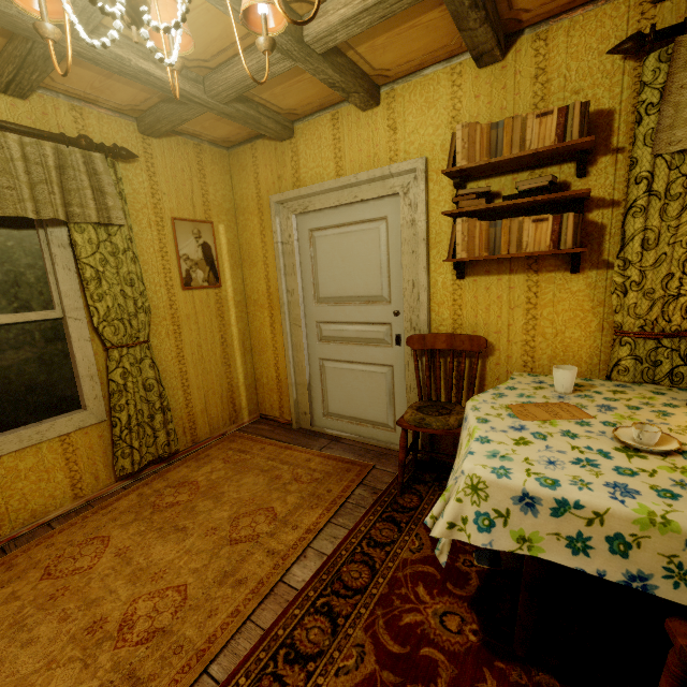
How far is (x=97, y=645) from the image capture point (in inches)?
60.8

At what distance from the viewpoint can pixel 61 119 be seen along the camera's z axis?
2367mm

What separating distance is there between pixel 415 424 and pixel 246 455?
5.59 feet

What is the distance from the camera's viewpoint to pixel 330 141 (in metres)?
2.85

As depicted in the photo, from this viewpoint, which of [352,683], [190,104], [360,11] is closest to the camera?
[352,683]

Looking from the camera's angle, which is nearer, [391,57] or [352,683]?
[352,683]

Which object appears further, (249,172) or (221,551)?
(249,172)

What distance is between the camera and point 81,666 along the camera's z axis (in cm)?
146

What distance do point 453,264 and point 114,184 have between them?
2.53 metres

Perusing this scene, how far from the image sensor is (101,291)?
8.23 feet

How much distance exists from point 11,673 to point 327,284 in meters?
2.90

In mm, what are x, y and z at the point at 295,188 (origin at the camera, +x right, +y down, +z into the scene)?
(-435, -1412, 3127)

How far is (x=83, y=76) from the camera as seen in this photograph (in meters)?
2.19

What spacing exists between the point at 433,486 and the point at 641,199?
7.01 ft

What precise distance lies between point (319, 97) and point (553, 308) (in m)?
2.30

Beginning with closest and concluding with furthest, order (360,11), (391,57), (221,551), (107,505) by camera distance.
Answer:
1. (360,11)
2. (221,551)
3. (391,57)
4. (107,505)

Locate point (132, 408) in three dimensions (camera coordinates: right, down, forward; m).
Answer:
(-1.67, 0.52, 2.73)

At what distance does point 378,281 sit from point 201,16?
1.93m

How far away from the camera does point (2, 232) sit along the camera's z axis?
2219mm

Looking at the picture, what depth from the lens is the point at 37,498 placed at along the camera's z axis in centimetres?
236

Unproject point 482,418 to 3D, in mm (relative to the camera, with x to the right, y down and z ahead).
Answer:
(653, 350, 1613)

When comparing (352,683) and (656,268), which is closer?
(352,683)

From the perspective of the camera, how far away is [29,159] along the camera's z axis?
2125mm
